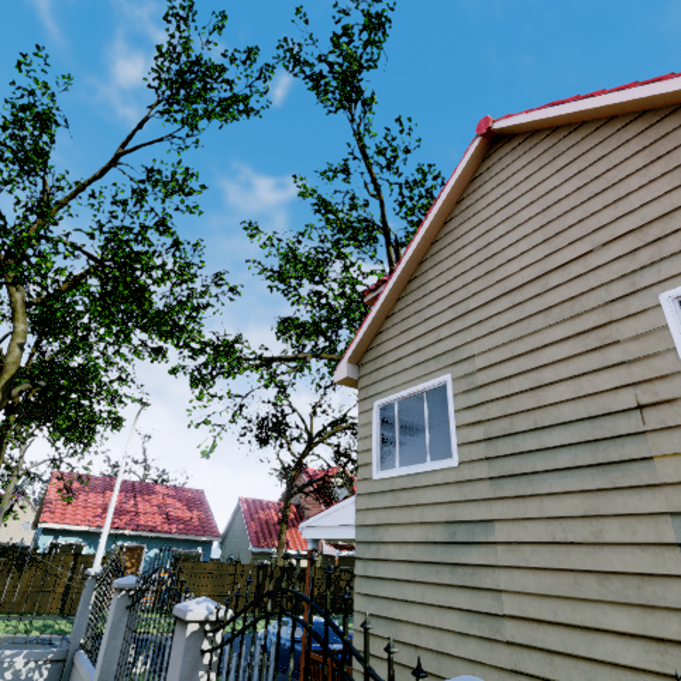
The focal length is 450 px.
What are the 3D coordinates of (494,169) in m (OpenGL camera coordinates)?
(2.60, 2.91, -7.57)

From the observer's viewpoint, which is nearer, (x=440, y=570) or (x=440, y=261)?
(x=440, y=570)

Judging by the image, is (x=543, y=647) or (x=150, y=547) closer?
(x=543, y=647)

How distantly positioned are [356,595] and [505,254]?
6005mm

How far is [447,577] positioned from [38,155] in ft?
48.1

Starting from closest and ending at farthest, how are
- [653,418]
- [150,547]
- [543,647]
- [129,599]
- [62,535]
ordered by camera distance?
[653,418], [543,647], [129,599], [62,535], [150,547]

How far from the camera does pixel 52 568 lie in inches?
851

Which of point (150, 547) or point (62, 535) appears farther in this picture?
point (150, 547)

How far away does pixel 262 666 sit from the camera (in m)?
3.29

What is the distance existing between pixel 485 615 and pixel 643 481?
8.26 feet

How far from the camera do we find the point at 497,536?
19.2 feet

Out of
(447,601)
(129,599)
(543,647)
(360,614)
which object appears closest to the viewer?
(543,647)

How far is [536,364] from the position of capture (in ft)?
19.6

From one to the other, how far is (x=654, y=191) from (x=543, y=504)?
12.5 feet

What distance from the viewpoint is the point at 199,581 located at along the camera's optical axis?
2503 centimetres

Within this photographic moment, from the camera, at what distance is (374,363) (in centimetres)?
908

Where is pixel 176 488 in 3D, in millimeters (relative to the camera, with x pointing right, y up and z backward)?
(-12432, -11079, -34595)

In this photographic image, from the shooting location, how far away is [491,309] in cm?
686

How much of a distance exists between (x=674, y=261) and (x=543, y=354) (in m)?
1.74

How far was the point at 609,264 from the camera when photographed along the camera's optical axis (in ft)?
18.0

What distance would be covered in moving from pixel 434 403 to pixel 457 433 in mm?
735

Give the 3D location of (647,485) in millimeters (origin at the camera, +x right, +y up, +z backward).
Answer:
(2980, -1391, -4635)

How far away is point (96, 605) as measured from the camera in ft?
28.6
